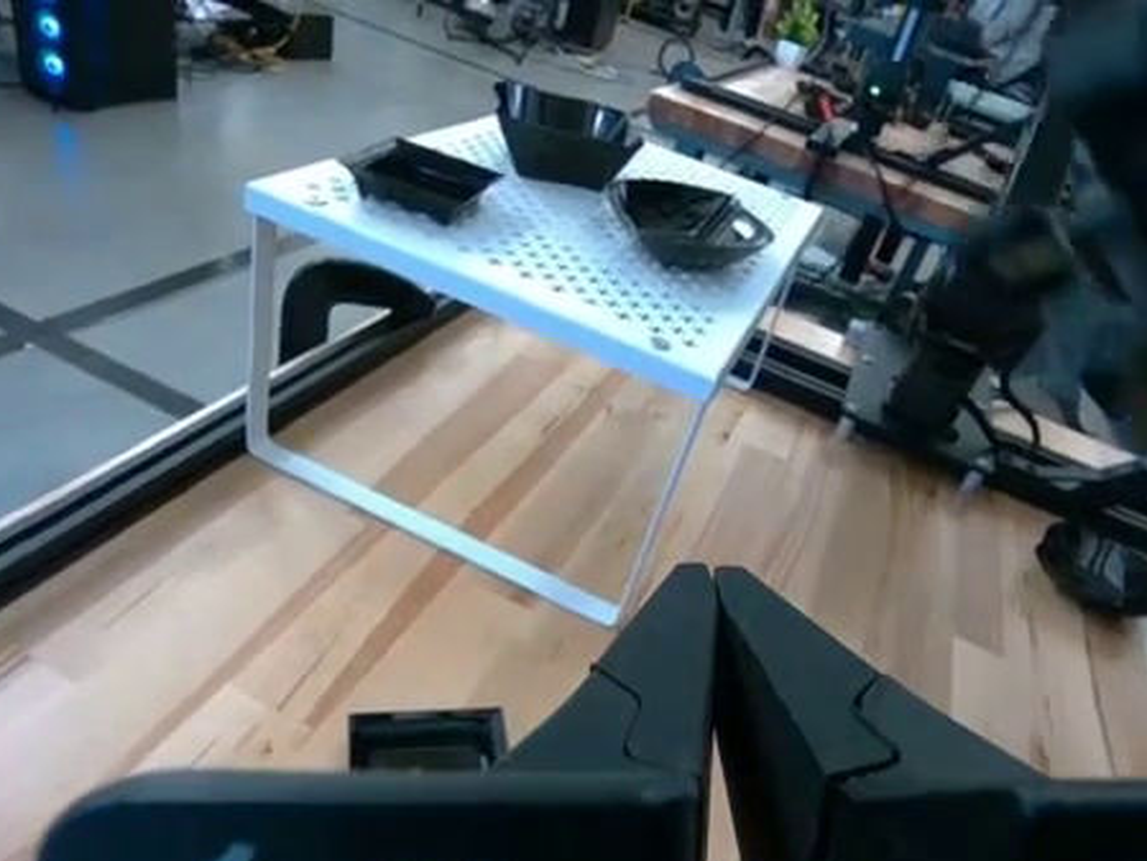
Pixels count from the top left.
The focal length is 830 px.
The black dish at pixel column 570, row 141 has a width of 7.6 centimetres.
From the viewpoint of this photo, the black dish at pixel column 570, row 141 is 46.6 centimetres away.
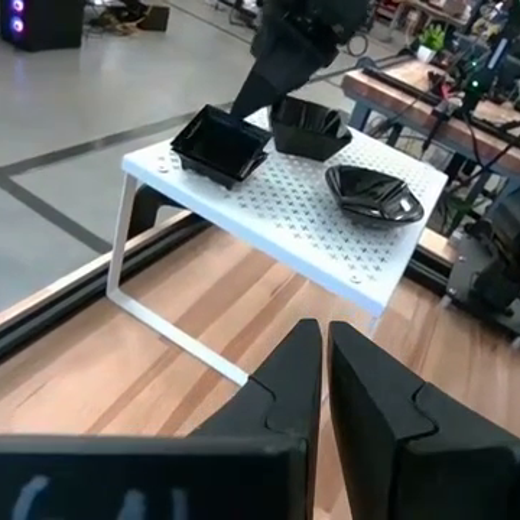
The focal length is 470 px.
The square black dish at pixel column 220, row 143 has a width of 6.7 centimetres.
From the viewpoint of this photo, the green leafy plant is 211.9 centimetres away.
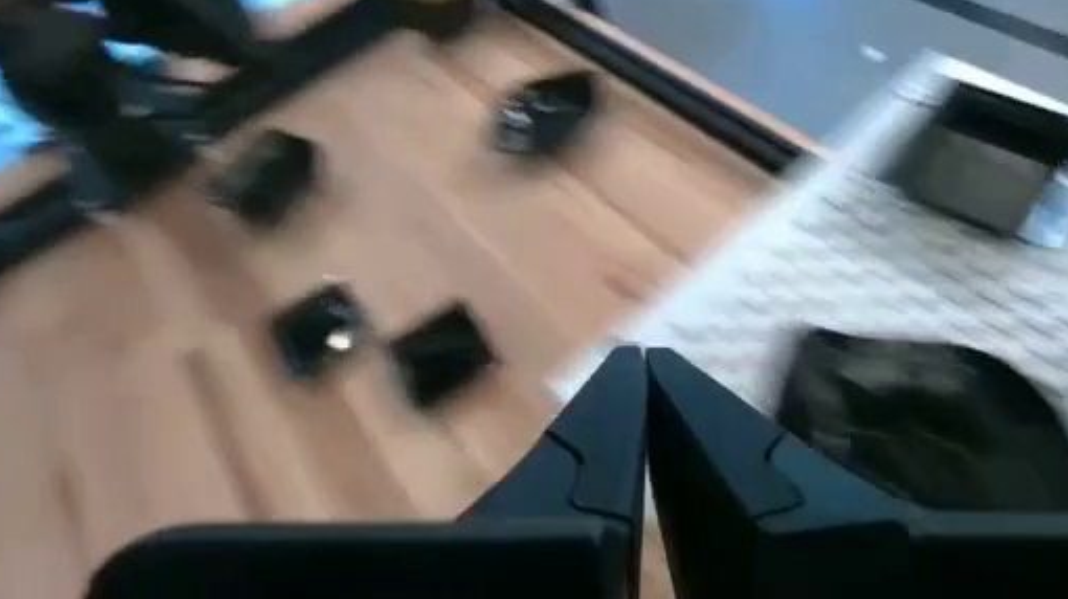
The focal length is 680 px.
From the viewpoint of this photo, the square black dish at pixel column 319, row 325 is 47.2 centimetres away.
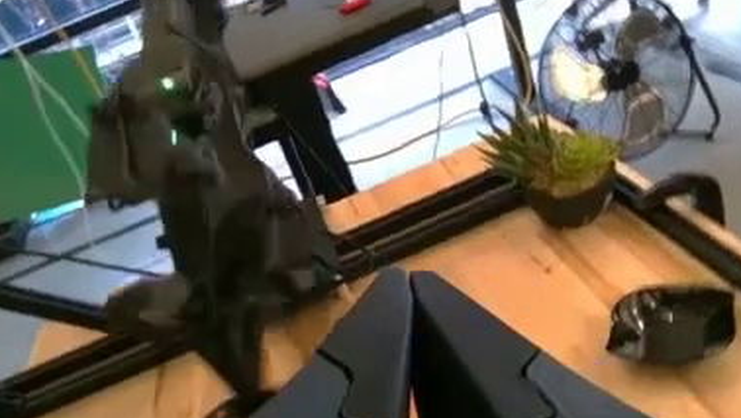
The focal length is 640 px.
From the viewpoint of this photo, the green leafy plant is 64.9 centimetres away.
